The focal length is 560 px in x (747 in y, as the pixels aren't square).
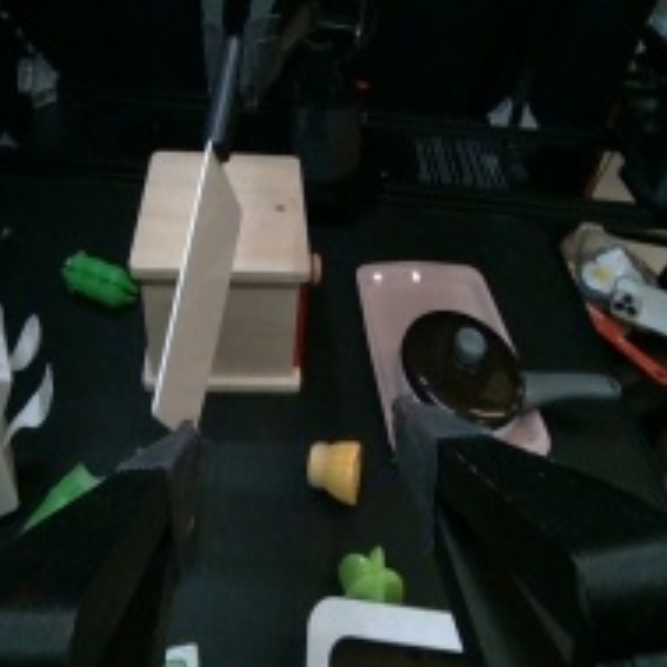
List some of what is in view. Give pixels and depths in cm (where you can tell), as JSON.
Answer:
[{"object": "cleaver", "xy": [217, 192]}, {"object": "pinkish-brown box", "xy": [269, 231], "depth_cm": 40.3}, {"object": "pink tray", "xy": [407, 305]}]

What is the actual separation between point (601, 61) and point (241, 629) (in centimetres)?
62.0

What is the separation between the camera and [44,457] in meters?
0.36

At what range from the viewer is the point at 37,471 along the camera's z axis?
0.36 metres

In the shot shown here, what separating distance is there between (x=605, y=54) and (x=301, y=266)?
480 millimetres

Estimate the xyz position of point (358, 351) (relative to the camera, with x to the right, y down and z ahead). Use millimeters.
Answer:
(20, 11, 460)

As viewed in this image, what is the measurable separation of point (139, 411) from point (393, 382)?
0.20 meters

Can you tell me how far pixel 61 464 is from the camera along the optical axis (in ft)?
1.20

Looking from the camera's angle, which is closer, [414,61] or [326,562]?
[326,562]

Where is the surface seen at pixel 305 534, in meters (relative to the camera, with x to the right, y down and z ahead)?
(-0.019, 0.098, 0.359)

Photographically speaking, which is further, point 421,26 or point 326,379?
point 421,26

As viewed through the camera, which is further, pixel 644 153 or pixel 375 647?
pixel 644 153

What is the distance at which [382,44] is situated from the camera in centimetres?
65.0

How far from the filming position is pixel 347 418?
418 millimetres

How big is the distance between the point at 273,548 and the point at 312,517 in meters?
0.03

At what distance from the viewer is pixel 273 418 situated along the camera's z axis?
1.343ft

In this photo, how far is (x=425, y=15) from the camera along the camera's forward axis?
64.0cm

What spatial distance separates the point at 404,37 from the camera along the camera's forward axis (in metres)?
0.65
